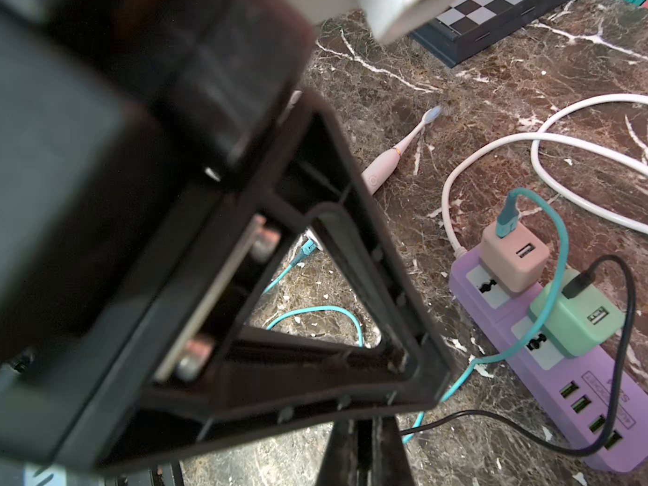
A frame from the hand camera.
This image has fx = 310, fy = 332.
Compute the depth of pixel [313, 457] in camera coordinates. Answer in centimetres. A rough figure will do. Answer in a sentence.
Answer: From the viewpoint of this photo, pixel [313, 457] is 25 centimetres away.
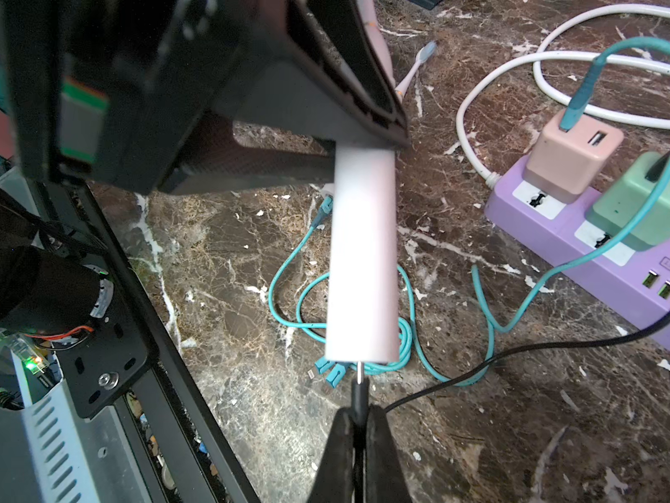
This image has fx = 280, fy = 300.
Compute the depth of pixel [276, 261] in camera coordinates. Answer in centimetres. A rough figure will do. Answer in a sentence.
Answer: From the viewpoint of this photo, pixel [276, 261] is 27 centimetres away.
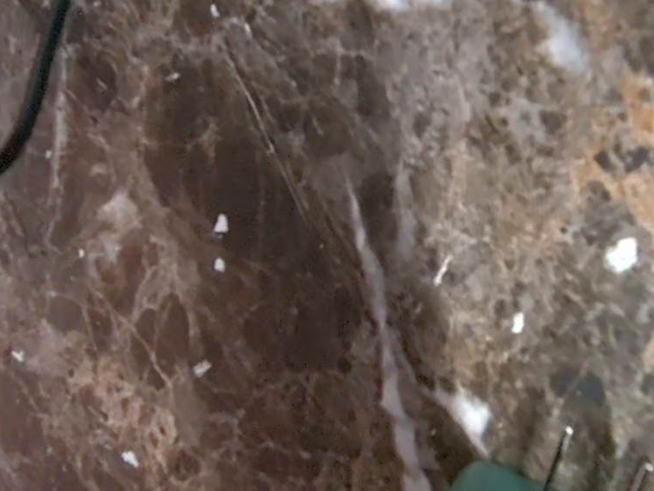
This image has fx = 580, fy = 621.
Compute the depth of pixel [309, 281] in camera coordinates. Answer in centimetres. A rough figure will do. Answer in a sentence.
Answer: From the viewpoint of this photo, pixel [309, 281] is 12 centimetres away.
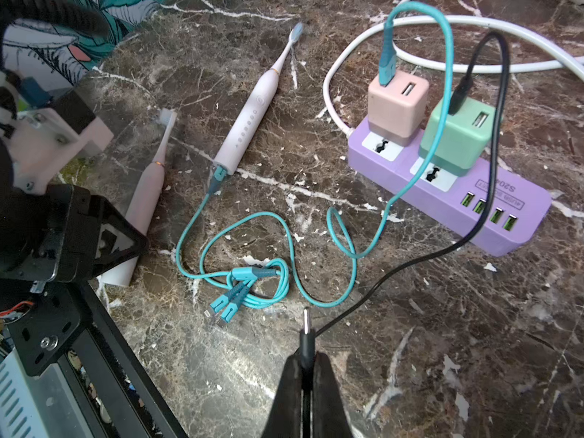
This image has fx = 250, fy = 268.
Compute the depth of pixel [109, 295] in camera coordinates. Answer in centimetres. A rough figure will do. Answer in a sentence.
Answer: From the viewpoint of this photo, pixel [109, 295] is 27 centimetres away.
